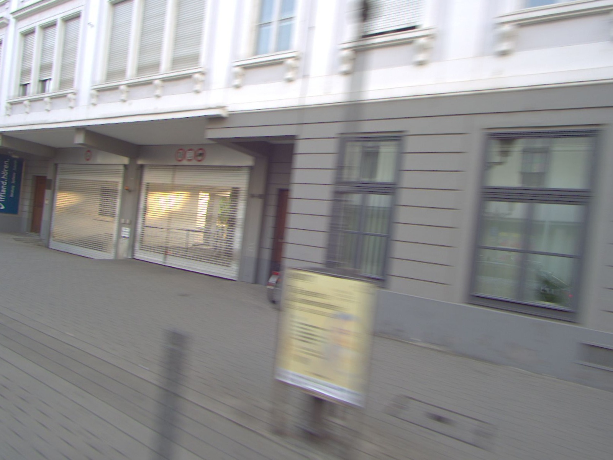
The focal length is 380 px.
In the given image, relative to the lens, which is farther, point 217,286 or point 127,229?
point 127,229

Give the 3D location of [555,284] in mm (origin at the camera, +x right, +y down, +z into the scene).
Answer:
(3496, 739, 5352)

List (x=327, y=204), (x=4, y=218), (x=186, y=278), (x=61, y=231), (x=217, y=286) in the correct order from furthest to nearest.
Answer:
(x=4, y=218), (x=61, y=231), (x=186, y=278), (x=217, y=286), (x=327, y=204)

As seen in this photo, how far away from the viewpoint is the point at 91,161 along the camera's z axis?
46.1 feet

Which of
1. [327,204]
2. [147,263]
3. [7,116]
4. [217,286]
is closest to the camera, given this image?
[327,204]

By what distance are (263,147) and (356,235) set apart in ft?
13.9

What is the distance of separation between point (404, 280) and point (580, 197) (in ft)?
8.47

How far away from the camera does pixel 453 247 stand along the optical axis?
5.79 meters

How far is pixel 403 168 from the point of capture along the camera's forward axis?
6267 millimetres

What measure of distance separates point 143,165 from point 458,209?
10438 mm

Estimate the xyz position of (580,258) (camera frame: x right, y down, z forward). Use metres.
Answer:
(3.61, 0.36, 5.04)

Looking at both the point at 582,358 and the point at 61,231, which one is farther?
the point at 61,231

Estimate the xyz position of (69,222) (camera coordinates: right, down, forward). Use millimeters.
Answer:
(-10218, -298, 16096)

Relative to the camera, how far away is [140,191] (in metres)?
12.6

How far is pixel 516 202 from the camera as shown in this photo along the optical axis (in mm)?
5461

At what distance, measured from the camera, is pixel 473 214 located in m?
5.71

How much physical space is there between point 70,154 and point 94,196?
2.54m

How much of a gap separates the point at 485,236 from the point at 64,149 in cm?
1588

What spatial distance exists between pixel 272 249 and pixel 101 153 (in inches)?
325

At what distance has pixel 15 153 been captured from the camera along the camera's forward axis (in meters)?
16.2

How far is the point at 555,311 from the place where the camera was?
513 centimetres

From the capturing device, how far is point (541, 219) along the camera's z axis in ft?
18.9

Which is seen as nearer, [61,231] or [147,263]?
[147,263]
